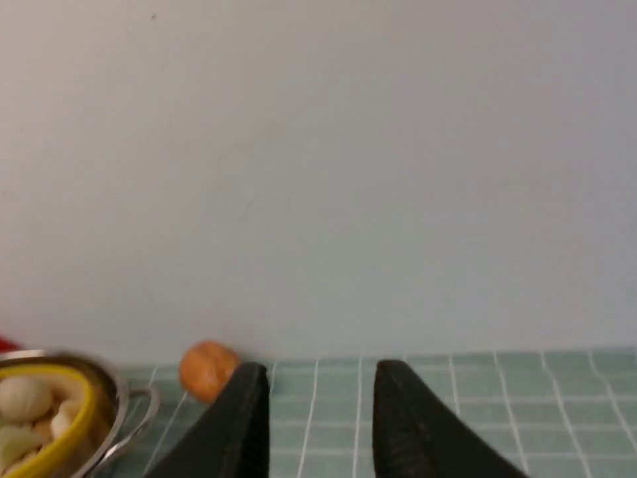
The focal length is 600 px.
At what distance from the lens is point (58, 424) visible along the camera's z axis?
51.1 cm

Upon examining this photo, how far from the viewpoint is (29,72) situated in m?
0.550

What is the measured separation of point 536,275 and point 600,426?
0.142m

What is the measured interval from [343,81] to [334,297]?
219mm

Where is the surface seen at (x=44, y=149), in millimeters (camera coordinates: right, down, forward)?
(-269, -88, 587)

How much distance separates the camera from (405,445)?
0.301 feet

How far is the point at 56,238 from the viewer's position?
24.98 inches

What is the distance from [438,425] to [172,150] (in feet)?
1.677

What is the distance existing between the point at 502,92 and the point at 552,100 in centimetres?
4.0

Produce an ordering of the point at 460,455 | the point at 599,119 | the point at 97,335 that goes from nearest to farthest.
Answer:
the point at 460,455
the point at 599,119
the point at 97,335

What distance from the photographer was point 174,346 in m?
0.680

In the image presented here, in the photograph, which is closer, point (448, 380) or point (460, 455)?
point (460, 455)

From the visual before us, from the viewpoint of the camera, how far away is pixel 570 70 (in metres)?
0.488

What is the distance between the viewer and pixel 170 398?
62.5 cm

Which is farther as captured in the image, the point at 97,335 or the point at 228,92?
the point at 97,335

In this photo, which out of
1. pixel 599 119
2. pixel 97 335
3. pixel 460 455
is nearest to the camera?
pixel 460 455

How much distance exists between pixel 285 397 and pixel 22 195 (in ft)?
1.119

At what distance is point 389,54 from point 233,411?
1.471 ft

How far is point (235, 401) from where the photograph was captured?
9.5 centimetres

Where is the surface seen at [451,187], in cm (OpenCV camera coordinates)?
(11.9, -4.6, 54.4)

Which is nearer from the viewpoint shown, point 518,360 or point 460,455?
point 460,455

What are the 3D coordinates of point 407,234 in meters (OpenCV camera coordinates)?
(0.084, -0.005, 0.571)

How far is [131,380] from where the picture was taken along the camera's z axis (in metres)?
0.670
